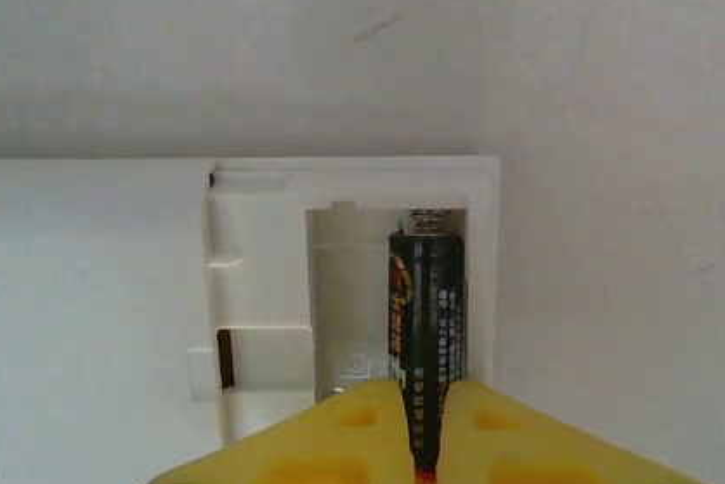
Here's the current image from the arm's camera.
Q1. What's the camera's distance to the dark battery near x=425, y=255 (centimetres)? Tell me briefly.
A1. The dark battery near x=425, y=255 has a depth from the camera of 8.8cm.

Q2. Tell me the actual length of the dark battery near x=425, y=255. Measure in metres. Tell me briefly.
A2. Lengthwise, the dark battery near x=425, y=255 comes in at around 0.032m.

